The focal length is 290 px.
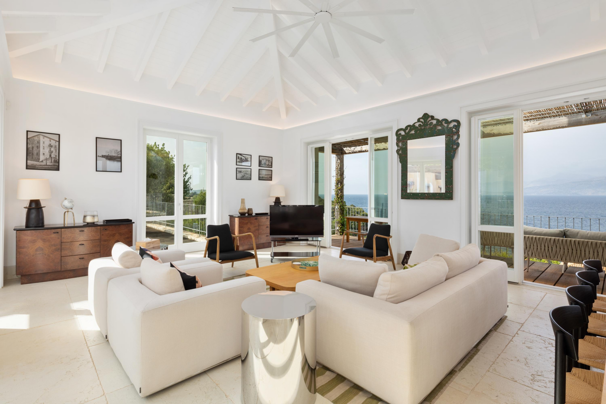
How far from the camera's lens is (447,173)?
15.4 feet

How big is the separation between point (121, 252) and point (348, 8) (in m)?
4.18

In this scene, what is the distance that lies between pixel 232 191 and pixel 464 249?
5.08m

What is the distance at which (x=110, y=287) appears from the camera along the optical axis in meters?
2.23

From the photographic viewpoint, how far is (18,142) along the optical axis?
4.29 metres

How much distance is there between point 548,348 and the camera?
240cm

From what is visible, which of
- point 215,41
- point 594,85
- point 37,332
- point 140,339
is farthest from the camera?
point 215,41

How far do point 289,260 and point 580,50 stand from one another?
204 inches

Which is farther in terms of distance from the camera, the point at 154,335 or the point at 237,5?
the point at 237,5

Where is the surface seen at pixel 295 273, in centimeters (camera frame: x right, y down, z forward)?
(-9, 84, 342)

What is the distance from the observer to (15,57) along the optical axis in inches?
166

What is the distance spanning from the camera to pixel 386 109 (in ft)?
18.1

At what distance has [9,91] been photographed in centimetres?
418

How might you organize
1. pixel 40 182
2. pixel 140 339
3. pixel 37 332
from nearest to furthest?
pixel 140 339 < pixel 37 332 < pixel 40 182

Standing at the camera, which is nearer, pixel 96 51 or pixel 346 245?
pixel 96 51

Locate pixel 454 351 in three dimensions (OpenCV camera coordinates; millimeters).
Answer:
(1022, 1011, 1977)

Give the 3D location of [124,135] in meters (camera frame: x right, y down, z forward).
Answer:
(-3.19, -1.19, 5.23)

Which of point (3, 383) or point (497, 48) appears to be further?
point (497, 48)

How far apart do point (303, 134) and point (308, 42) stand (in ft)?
8.17

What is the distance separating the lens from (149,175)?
5664mm

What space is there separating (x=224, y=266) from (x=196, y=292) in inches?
134

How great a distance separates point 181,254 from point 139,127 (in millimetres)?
3209

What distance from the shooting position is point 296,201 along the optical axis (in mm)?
7367
